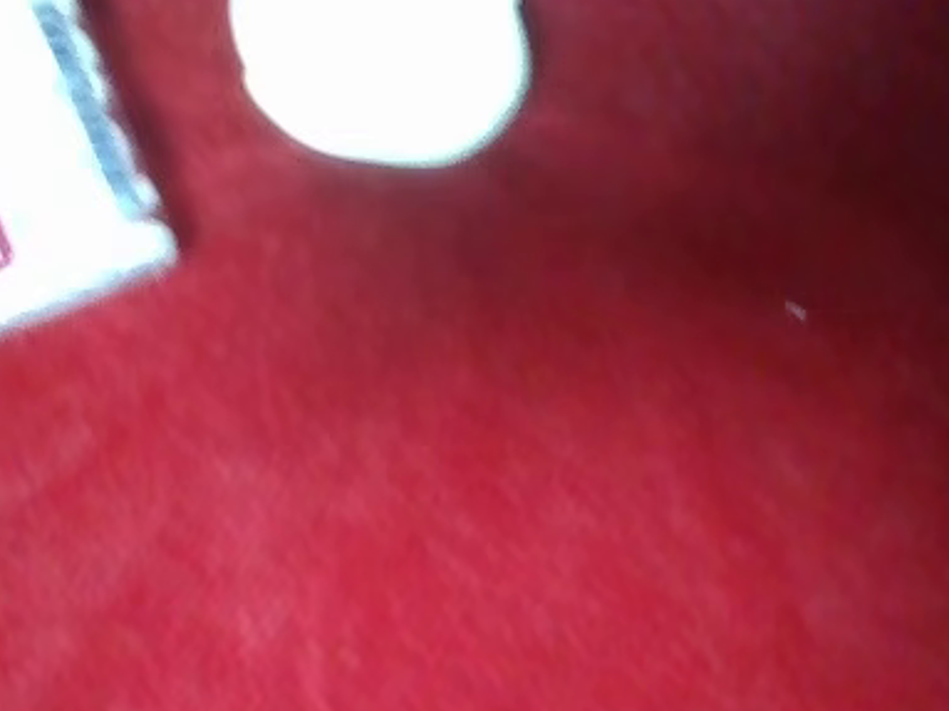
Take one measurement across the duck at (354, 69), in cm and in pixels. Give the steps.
Physical size ≈ 4.7 cm
Edges: (244, 69), (531, 69)
Size in the image = 531 - 244 = 287 px
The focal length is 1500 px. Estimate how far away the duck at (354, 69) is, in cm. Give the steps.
Depth = focal length * physical size / size in the image = 1500 * 4.7 / 287 = 24.6 cm
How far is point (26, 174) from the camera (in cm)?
23.4
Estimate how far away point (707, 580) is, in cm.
29.1
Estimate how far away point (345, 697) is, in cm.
28.9
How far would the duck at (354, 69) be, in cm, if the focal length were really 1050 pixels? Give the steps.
Depth = focal length * physical size / size in the image = 1050 * 4.7 / 287 = 17.2 cm
